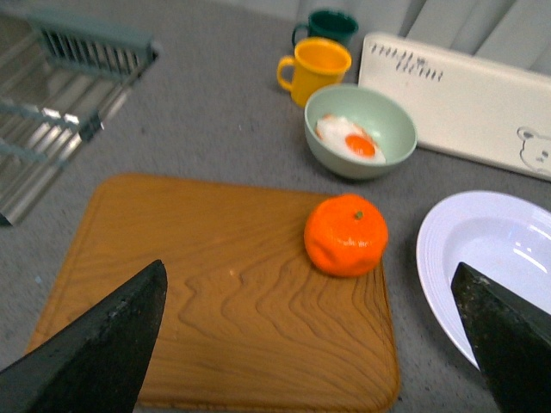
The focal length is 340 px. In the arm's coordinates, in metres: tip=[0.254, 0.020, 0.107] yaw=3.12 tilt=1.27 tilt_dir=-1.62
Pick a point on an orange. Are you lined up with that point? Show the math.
Orange: pixel (345, 233)
Going straight down, the gripper lands: below the picture
Error right in the picture ≈ 0.065 m
Error up in the picture ≈ 0.129 m
Picture right, in the arm's axes = (cos(yaw), sin(yaw)) = (cos(3.12), sin(3.12)) = (-1.000, 0.022)
Picture up, in the arm's axes = (-sin(yaw), cos(yaw)) = (-0.022, -1.000)
Move = error right · picture right + error up · picture up = 0.065 · (-1.000, 0.022) + 0.129 · (-0.022, -1.000) = (-0.068, -0.128) m
Goal = tip + move = (0.254, 0.020) + (-0.068, -0.128) = (0.186, -0.108) m
Distance to move = √((-0.068)² + (-0.128)²) = 0.145 m
Lined up (within 0.02 m)? 0.145 ≥ 0.02, so no
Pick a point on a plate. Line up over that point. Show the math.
Plate: pixel (499, 258)
Going straight down, the gripper lands: below the picture
Error right in the picture ≈ 0.264 m
Error up in the picture ≈ 0.164 m
Picture right, in the arm's axes = (cos(yaw), sin(yaw)) = (cos(3.12), sin(3.12)) = (-1.000, 0.022)
Picture up, in the arm's axes = (-sin(yaw), cos(yaw)) = (-0.022, -1.000)
Move = error right · picture right + error up · picture up = 0.264 · (-1.000, 0.022) + 0.164 · (-0.022, -1.000) = (-0.268, -0.158) m
Goal = tip + move = (0.254, 0.020) + (-0.268, -0.158) = (-0.014, -0.138) m
Distance to move = √((-0.268)² + (-0.158)²) = 0.311 m
Lined up to begin with (within 0.02 m)? 0.311 ≥ 0.02, so no
